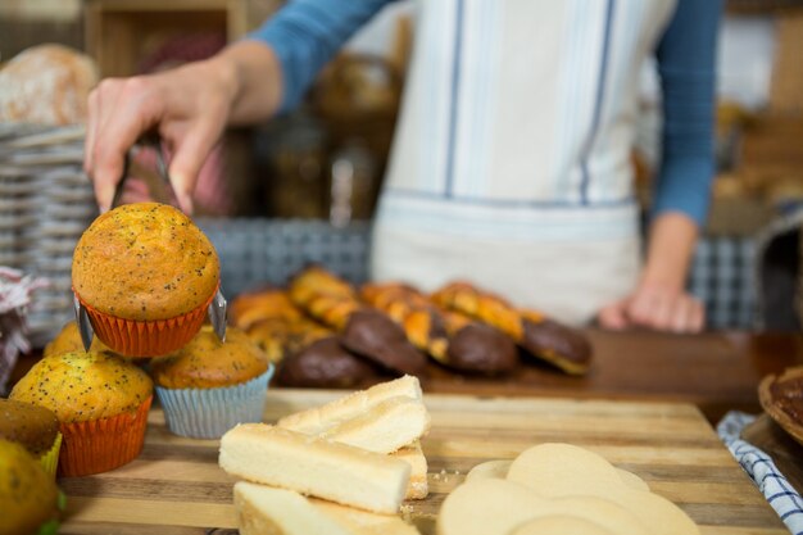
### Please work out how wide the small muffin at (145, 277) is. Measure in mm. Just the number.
72

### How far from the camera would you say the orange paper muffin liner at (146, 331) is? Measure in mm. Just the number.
575

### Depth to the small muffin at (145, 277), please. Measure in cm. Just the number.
56.5

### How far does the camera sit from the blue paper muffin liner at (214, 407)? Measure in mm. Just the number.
638

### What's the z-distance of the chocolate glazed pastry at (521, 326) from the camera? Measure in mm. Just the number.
834

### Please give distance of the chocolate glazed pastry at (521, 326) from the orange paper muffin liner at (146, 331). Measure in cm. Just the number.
33.3

